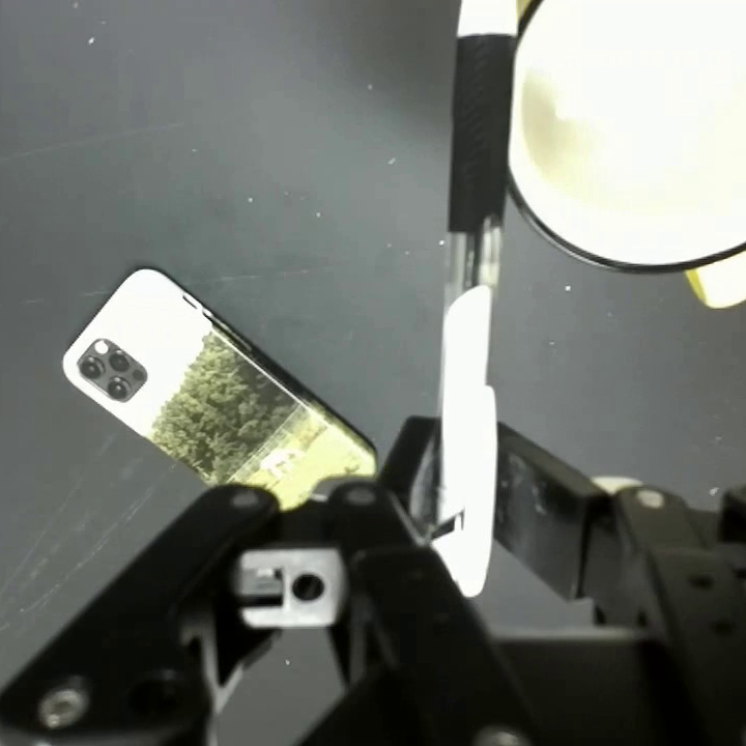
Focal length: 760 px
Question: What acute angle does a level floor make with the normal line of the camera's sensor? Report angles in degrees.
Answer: 59

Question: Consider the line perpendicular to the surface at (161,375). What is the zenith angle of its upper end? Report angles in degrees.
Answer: 2

